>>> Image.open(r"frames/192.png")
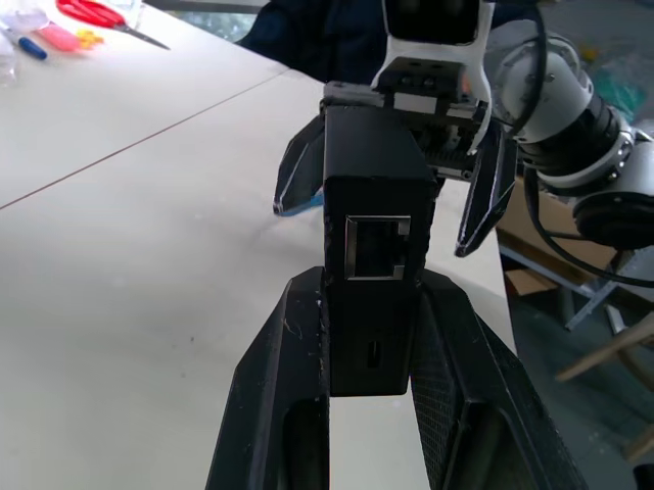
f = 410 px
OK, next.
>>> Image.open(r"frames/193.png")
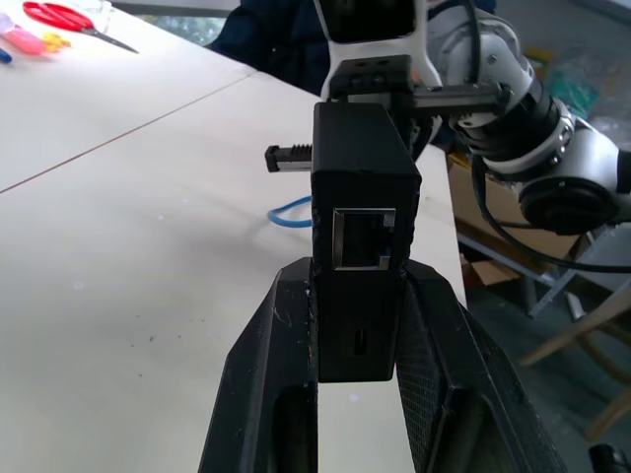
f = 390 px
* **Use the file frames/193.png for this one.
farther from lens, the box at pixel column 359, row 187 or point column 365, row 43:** point column 365, row 43
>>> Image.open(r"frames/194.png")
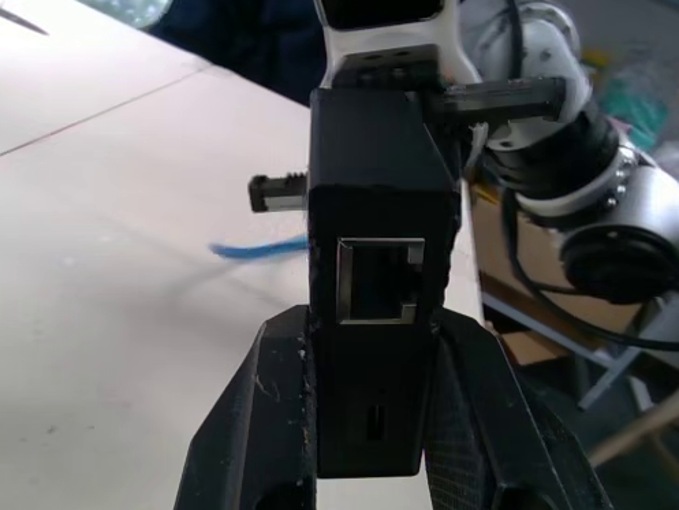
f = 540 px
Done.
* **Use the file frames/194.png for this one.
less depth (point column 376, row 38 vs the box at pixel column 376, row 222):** the box at pixel column 376, row 222
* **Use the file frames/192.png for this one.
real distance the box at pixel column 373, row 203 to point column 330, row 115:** 3.9 centimeters
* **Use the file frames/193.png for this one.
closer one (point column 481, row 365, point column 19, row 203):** point column 481, row 365
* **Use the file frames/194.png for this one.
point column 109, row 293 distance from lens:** 28.9 centimeters
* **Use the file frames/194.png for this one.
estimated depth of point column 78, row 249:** 30.6 centimeters
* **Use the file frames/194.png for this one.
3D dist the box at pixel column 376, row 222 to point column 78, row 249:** 27.8 centimeters
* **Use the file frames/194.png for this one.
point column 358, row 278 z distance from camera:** 8.0 centimeters
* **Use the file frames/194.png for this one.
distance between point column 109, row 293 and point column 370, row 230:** 24.9 centimeters
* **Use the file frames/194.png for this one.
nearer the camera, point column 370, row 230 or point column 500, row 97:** point column 370, row 230
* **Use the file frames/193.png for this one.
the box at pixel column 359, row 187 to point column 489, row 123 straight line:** 22.3 centimeters
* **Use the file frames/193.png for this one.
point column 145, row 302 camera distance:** 24.2 centimeters
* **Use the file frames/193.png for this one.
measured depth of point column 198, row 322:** 24.4 centimeters
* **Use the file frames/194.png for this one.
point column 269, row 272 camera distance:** 36.6 centimeters
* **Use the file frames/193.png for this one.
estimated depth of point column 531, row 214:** 29.4 centimeters
